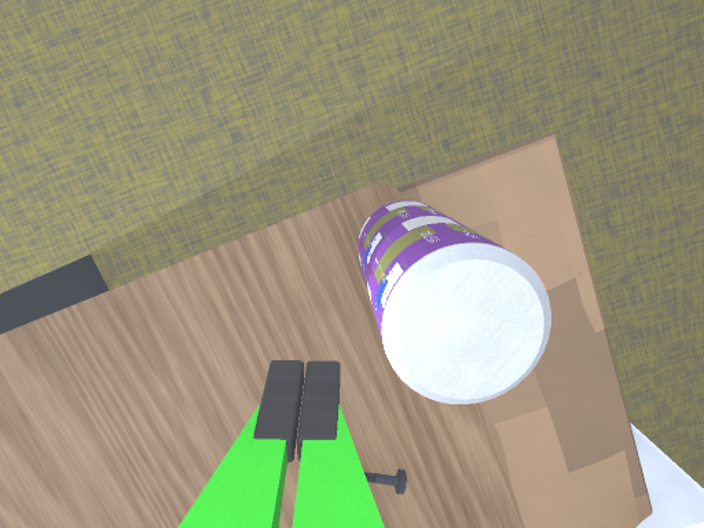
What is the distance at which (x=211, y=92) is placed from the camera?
3.169 feet

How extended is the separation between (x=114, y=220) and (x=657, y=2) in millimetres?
1200

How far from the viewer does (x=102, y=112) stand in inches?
37.98

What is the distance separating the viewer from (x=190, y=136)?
0.98m

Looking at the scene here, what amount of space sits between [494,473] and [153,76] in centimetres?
95.3

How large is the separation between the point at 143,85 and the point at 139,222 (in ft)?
0.90

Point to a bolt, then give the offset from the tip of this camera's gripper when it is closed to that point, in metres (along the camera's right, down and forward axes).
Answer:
(389, 480), offset (0.035, 0.109, 0.181)

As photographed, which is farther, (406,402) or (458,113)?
(458,113)

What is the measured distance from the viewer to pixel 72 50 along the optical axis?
0.94 metres

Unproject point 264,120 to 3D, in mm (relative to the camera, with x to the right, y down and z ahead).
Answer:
(-179, -294, 983)

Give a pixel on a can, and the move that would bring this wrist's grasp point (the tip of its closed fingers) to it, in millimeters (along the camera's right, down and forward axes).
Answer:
[451,304], offset (41, -14, 24)

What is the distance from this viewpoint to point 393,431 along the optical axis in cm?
30.3

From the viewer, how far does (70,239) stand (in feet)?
3.35

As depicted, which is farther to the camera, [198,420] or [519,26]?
[519,26]

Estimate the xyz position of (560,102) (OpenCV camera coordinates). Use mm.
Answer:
(435, -337, 1003)

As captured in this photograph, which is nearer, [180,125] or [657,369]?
[180,125]

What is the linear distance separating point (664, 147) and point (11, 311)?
128.3 centimetres

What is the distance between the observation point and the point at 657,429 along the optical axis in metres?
1.20

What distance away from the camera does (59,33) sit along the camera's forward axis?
0.93 meters
